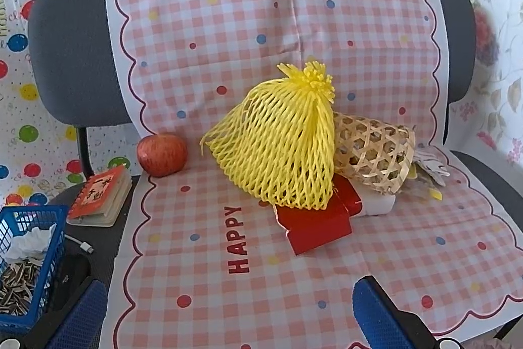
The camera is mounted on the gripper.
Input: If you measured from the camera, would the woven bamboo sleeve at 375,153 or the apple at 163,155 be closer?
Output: The woven bamboo sleeve
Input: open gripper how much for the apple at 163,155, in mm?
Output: About 84 mm
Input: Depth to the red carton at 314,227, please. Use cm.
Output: About 32.6 cm
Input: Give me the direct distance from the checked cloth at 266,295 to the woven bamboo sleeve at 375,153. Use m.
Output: About 0.191 m
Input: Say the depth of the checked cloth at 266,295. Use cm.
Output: About 30.0 cm
